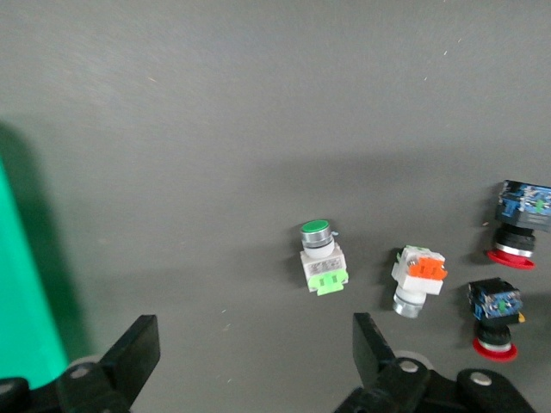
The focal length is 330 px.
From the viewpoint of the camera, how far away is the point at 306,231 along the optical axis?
0.29 meters

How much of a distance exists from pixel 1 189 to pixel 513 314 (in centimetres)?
45.8

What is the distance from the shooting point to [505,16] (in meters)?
0.27

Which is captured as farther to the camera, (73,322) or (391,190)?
(73,322)

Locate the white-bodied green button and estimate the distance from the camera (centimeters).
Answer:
(321, 257), 29.3 centimeters

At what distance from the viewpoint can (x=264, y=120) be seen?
0.28 meters

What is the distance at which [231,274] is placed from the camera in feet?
1.06

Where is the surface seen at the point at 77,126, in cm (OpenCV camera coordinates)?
(-16.7, -7.0, 27.6)

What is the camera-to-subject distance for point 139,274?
317mm

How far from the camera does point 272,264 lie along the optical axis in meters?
0.32

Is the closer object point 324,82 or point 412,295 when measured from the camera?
point 324,82

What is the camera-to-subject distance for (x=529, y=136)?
0.977 feet

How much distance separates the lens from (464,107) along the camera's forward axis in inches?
11.33

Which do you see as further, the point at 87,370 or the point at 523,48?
the point at 523,48

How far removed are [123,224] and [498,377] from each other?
0.29m

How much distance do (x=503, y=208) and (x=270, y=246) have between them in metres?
0.22

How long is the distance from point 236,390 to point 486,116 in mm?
369

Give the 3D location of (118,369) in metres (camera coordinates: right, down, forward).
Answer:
(-0.055, 0.055, 0.115)

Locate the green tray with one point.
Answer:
(27, 300)
